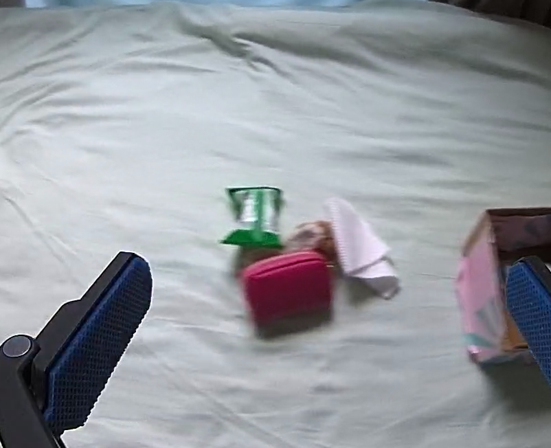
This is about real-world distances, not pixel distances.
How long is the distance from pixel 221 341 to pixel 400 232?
30.0 cm

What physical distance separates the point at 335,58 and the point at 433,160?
0.911 feet

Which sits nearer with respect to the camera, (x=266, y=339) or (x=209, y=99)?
(x=266, y=339)

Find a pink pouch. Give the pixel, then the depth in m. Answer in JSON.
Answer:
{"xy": [288, 288], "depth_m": 0.509}

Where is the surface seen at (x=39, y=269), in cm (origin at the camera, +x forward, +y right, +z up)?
(56.5, -35.5, -8.0)

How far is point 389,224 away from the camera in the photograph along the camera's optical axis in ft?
2.015

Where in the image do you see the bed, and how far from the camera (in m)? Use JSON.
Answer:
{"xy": [124, 129], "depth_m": 0.706}

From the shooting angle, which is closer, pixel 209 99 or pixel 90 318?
pixel 90 318

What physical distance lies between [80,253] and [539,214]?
0.642 meters

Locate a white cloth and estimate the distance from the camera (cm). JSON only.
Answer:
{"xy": [360, 245], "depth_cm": 57.5}

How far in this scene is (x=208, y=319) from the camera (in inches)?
21.36

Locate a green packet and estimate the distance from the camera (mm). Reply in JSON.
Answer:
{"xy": [254, 216], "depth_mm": 584}

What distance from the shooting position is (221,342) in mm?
526

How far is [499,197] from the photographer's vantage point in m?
0.631

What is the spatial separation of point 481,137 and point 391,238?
0.283 m

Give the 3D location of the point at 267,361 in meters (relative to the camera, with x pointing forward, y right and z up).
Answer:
(0.515, -0.013, -0.173)

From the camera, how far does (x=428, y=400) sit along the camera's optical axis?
0.480m

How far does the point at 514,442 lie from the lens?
43.3cm

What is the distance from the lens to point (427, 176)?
655mm

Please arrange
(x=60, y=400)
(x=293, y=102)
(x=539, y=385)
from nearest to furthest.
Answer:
(x=60, y=400) < (x=539, y=385) < (x=293, y=102)

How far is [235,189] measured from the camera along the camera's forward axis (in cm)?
63.2
